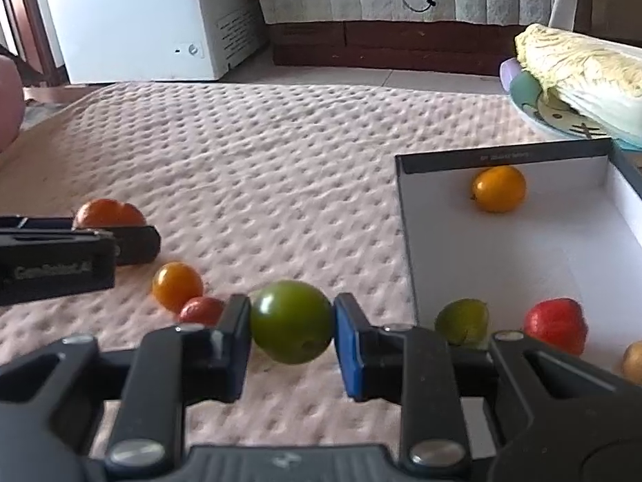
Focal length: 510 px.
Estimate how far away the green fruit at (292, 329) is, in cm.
14.0
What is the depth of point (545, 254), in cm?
30.1
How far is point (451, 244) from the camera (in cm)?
32.3
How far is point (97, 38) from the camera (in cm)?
204.2
